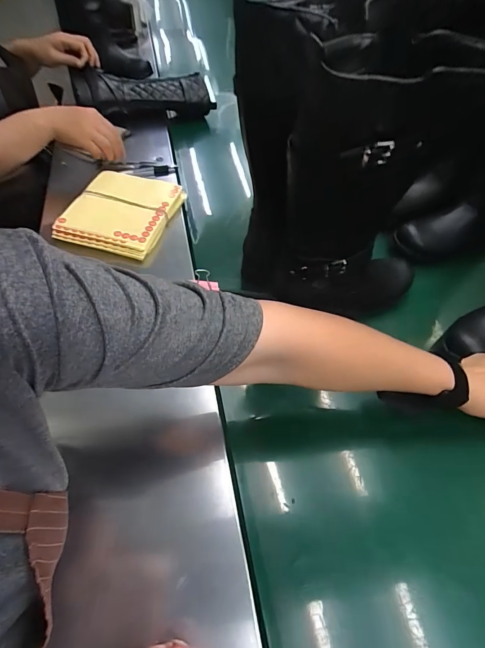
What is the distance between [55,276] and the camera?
0.190 m

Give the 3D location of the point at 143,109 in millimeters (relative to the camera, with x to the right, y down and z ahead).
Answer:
(-238, -503, 859)

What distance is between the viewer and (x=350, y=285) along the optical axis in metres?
0.484

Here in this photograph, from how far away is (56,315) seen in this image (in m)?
0.186

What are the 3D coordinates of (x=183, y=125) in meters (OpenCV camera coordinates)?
(-0.150, -0.494, 0.913)

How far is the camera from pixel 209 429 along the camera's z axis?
0.479 metres

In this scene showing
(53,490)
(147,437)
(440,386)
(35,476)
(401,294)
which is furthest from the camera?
(401,294)

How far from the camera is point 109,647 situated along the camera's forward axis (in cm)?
43.9

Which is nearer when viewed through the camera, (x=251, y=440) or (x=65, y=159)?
(x=251, y=440)

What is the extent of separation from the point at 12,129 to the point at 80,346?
597 mm

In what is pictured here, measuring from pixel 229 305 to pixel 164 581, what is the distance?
1.780 ft

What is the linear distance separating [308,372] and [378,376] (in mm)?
70

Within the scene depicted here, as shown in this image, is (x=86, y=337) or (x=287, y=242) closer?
(x=86, y=337)

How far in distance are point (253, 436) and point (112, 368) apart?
0.320 meters

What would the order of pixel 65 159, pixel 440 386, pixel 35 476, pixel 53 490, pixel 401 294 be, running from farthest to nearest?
pixel 65 159, pixel 401 294, pixel 440 386, pixel 53 490, pixel 35 476

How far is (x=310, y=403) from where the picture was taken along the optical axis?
0.480 m

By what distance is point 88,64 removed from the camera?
2.586 feet

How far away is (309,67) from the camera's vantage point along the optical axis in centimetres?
36.0

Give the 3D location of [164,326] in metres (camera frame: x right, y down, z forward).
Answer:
(-0.054, 0.004, 0.231)

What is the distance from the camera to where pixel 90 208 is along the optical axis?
593 mm

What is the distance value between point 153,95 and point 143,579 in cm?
100.2

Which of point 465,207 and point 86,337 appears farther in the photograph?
point 465,207

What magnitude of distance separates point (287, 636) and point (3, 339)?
2.509 feet
